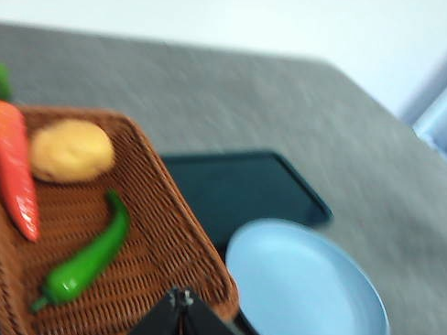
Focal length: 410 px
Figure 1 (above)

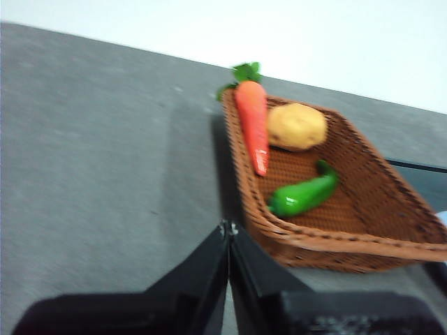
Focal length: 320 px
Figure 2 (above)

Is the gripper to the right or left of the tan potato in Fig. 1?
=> right
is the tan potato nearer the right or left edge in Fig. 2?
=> right
